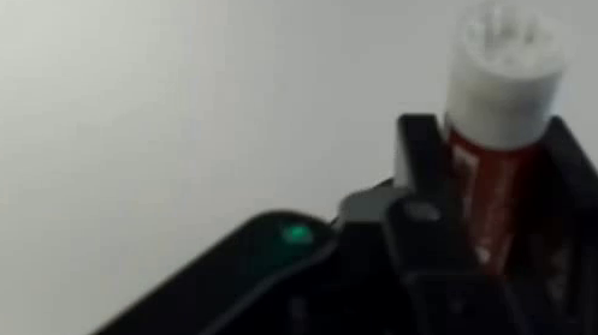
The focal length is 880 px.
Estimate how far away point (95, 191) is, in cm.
32.4
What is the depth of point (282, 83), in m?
0.322
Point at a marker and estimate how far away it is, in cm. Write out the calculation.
Position in the image: (507, 51)
Endpoints: (445, 122), (537, 147)
Size in the image = √((537 − 445)² + (147 − 122)²) = 95 px
Actual size ≈ 1.6 cm
Depth = focal length × actual size ÷ size in the image = 880 × 1.6 ÷ 95 = 14.8 cm
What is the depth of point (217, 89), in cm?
32.4
